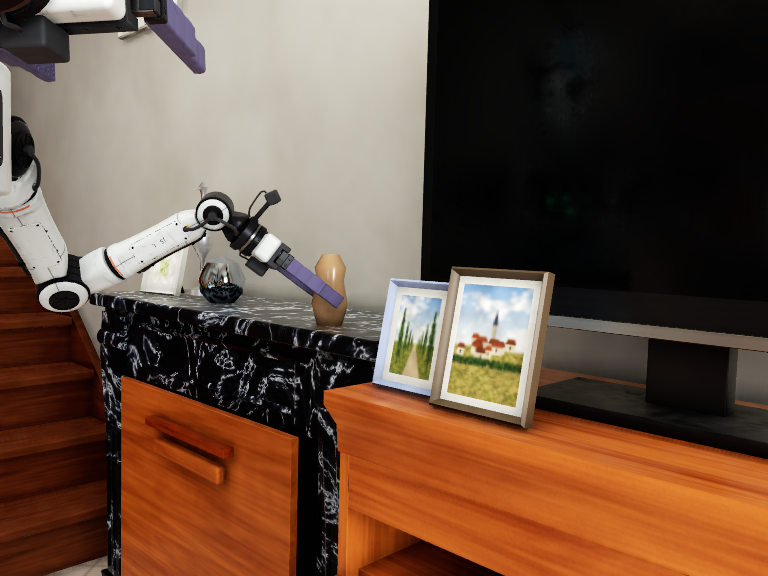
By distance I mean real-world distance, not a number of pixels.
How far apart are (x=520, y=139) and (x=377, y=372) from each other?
0.40 meters

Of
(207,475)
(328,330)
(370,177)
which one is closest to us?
(328,330)

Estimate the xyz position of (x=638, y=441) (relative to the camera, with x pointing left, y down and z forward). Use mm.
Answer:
(-291, 176, 772)

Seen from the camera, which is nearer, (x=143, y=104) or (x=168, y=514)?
(x=168, y=514)

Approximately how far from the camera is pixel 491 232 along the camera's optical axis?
101.3 cm

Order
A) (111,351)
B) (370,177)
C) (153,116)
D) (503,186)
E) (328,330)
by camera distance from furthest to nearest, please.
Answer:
(153,116) > (111,351) > (370,177) > (328,330) > (503,186)

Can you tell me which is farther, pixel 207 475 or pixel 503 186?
pixel 207 475

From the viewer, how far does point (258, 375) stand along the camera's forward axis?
1.38 m

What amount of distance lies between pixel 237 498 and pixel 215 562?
182 mm

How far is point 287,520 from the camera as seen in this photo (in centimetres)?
125.6

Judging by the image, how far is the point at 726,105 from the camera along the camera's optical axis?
0.78 metres

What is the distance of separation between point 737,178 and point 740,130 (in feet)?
0.18

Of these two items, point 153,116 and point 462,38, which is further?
point 153,116

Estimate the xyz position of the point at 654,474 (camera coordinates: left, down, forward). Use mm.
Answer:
(-265, 182, 660)

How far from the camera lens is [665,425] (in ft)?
2.59

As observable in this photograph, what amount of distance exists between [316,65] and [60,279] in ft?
2.76

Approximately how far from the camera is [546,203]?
3.105 ft

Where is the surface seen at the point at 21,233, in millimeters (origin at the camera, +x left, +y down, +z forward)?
(568, -85, 1056)

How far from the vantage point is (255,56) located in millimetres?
1855

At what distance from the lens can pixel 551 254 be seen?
94.3cm

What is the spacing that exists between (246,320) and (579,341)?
2.095 ft

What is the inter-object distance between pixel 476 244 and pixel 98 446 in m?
1.93

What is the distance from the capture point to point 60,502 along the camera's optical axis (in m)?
2.23
